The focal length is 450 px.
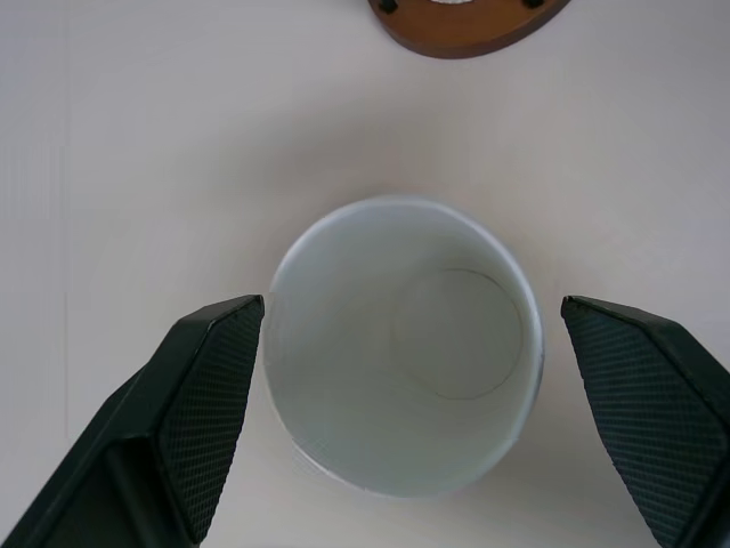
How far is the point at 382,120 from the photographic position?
0.213m

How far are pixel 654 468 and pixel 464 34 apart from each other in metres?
0.182

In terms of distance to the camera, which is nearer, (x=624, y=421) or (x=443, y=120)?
(x=624, y=421)

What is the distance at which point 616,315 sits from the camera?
3.28 inches

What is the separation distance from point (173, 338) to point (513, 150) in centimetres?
16.2

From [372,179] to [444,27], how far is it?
7.3cm

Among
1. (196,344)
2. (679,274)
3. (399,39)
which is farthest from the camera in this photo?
(399,39)

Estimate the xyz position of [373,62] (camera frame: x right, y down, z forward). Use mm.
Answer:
(4, -104, 218)

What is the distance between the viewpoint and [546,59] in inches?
7.34

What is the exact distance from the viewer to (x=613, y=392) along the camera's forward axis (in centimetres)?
8.3

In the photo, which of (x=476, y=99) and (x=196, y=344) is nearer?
(x=196, y=344)

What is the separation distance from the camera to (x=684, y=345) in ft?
0.231

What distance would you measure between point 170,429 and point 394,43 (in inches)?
8.14

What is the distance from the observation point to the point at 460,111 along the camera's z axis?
19.9 centimetres

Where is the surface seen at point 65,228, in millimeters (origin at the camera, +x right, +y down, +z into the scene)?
(-208, -33, 309)

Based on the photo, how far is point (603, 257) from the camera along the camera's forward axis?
17.4cm

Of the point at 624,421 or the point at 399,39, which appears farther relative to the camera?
the point at 399,39

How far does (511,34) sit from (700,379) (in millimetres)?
171

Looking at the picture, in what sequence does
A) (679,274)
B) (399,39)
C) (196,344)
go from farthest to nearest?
1. (399,39)
2. (679,274)
3. (196,344)

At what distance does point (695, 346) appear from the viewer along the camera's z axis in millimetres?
70

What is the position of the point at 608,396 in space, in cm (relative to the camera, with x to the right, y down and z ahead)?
(4.6, 2.3, 8.4)

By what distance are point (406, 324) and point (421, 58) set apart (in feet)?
0.404

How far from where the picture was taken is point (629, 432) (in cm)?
7.8
